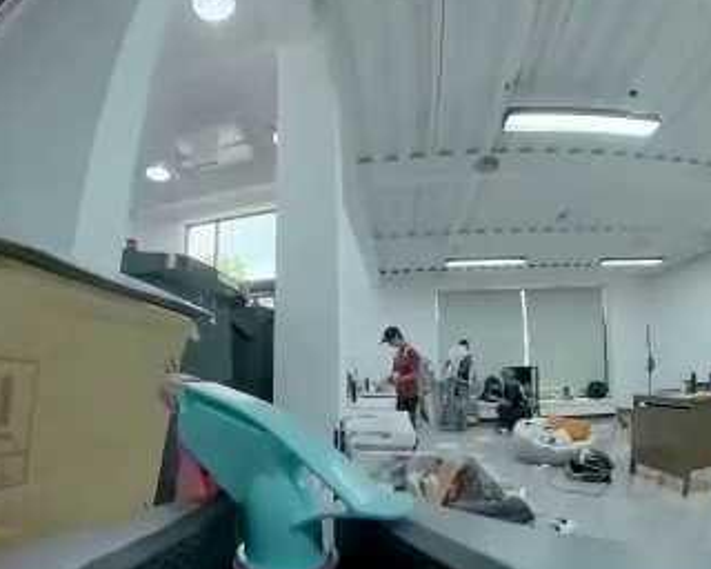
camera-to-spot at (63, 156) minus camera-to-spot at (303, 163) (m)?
-0.93

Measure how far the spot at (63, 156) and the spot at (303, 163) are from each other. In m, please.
1.00

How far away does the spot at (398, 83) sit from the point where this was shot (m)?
2.23

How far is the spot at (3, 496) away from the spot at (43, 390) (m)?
0.06

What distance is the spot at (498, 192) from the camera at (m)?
3.73

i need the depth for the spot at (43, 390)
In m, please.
0.12

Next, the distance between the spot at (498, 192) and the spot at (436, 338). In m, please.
2.84

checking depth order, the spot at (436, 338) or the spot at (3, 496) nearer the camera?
spot at (3, 496)

